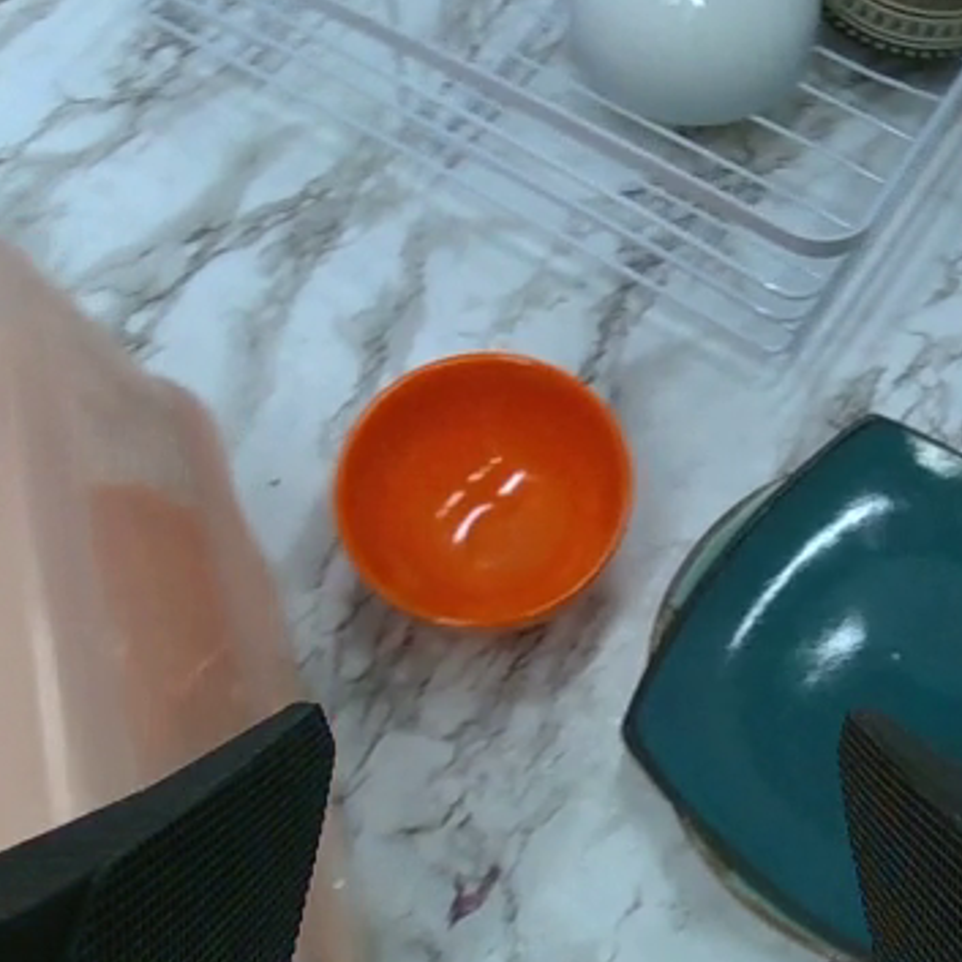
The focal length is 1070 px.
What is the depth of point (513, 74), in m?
0.535
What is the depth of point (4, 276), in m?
0.249
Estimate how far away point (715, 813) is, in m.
0.372
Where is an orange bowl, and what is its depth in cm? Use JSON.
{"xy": [486, 472], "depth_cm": 42.9}
